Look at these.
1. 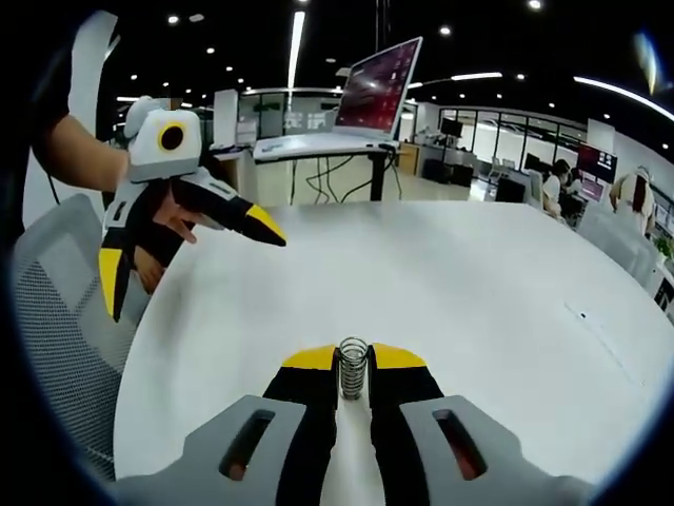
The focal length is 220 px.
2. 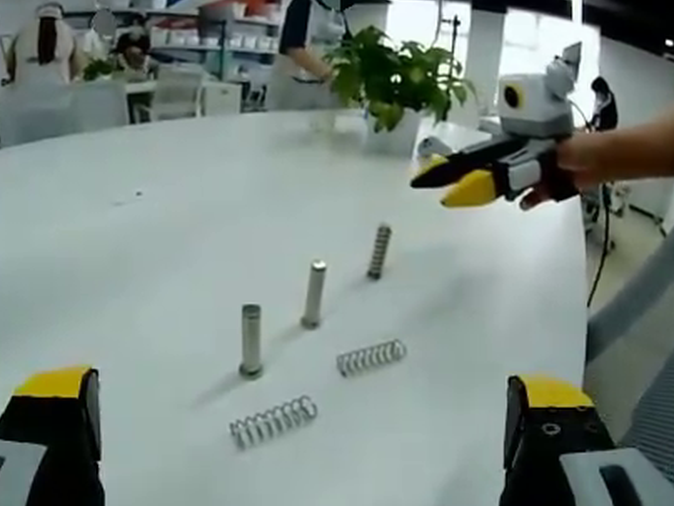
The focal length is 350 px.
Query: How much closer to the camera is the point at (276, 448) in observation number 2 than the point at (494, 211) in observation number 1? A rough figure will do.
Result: 0.42 metres
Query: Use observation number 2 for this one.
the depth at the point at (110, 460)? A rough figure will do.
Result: 0.15 metres
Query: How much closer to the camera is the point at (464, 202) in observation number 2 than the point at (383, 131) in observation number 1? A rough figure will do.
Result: 0.09 metres
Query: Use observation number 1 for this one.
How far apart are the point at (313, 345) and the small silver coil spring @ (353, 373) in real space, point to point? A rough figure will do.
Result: 0.08 metres
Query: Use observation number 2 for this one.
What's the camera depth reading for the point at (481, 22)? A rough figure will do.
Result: 4.02 metres
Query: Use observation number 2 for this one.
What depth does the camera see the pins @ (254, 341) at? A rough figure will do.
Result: 0.21 metres
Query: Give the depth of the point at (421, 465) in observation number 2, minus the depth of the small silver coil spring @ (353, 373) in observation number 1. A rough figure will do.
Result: 0.06 metres
